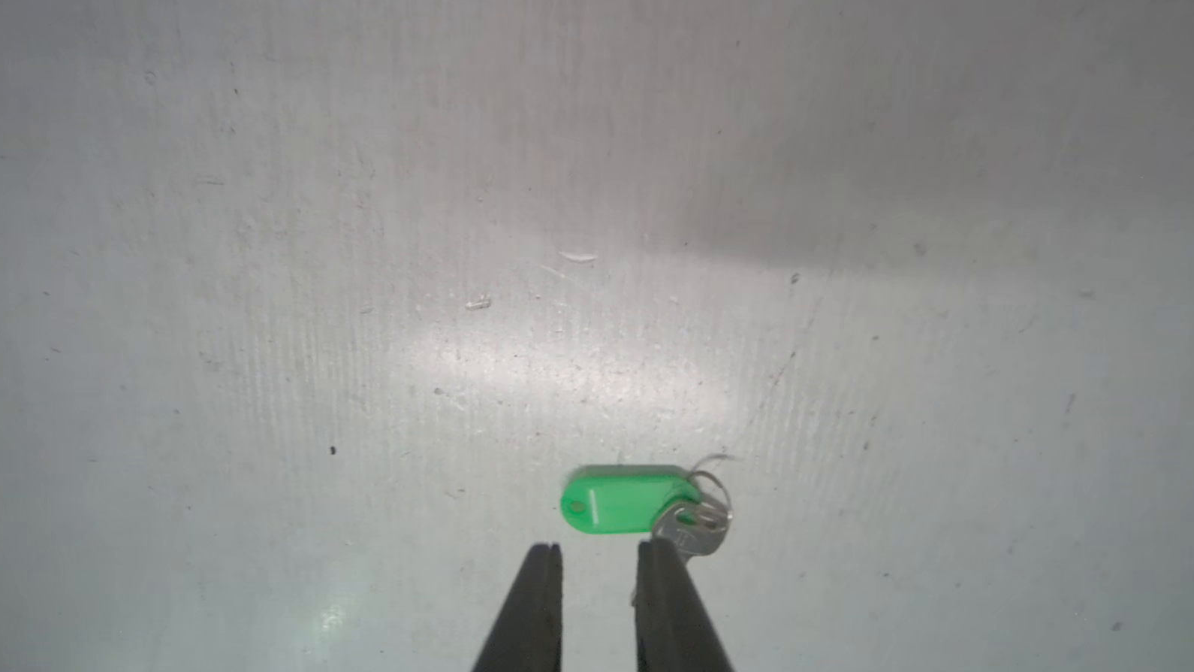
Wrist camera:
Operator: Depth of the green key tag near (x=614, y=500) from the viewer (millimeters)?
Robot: about 168 millimeters
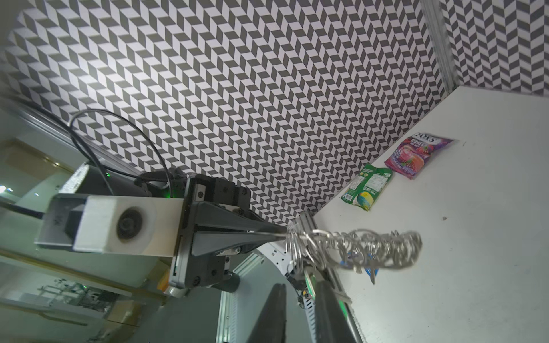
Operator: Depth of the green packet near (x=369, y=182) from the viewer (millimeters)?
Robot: about 663 millimeters
